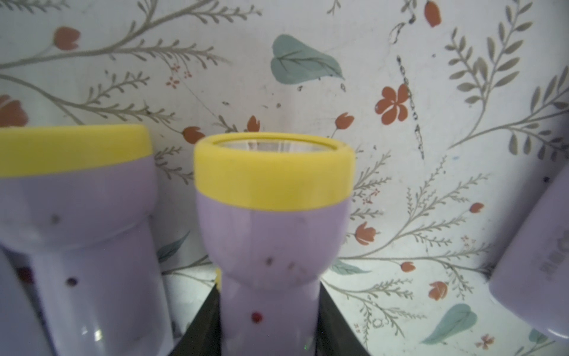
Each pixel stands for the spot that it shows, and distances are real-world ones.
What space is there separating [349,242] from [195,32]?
113 millimetres

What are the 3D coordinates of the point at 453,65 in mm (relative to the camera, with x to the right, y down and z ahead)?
(78, -44, 85)

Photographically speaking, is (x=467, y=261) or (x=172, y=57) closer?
(x=172, y=57)

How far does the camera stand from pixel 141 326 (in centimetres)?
8.0

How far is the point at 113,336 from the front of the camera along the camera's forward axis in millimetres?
73

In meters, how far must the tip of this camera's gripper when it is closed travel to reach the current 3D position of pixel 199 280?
0.037

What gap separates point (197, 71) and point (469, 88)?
0.390 feet

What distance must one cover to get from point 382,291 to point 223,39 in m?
0.139

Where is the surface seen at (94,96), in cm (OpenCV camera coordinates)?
(-7.5, -3.2, 8.4)

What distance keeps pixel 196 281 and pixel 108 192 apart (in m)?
0.061

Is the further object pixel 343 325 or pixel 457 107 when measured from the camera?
pixel 457 107

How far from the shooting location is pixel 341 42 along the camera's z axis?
0.272 feet

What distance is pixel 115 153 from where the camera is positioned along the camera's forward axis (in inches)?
2.46

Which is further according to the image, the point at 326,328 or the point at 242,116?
the point at 242,116

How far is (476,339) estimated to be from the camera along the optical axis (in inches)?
4.49

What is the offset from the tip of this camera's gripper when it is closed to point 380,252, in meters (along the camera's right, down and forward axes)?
(0.056, -0.014, 0.007)

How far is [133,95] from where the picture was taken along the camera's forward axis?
3.34 inches

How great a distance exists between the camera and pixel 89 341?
0.228 feet

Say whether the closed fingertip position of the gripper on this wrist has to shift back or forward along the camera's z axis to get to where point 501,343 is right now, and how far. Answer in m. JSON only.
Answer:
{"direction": "forward", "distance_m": 0.019}

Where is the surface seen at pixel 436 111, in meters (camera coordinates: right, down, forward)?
(0.074, -0.027, 0.089)

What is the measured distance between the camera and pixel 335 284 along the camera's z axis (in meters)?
0.105

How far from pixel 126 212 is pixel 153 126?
0.122 feet

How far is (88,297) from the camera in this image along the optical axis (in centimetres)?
6.7

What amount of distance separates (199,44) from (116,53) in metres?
0.034

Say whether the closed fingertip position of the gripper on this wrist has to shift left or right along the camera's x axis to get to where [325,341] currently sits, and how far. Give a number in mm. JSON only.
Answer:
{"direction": "right", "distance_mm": 19}
